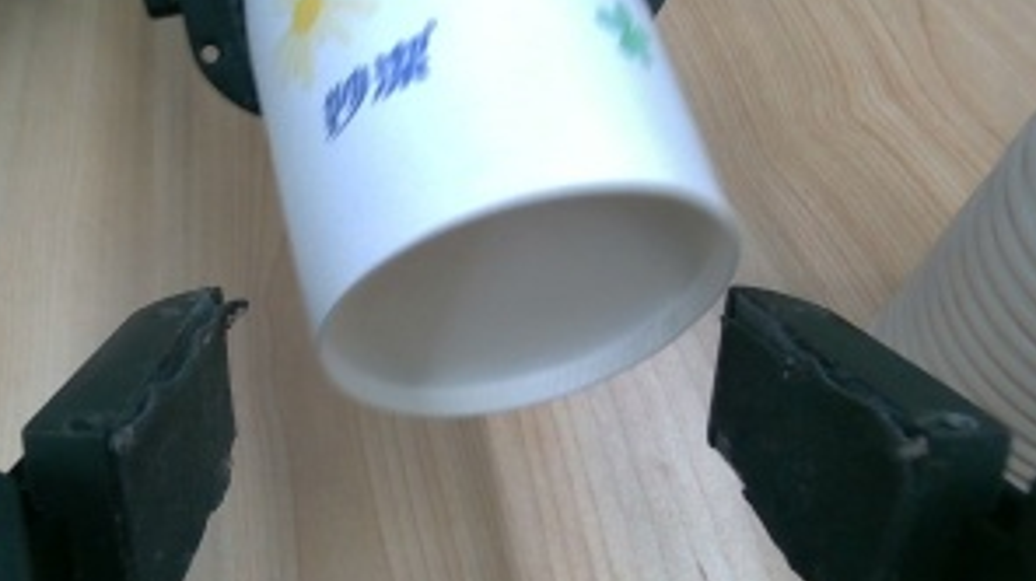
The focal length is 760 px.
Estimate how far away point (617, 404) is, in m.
0.196
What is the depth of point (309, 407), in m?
0.207
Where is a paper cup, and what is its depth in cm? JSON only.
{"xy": [519, 180], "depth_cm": 8.6}
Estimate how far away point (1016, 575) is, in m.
0.062
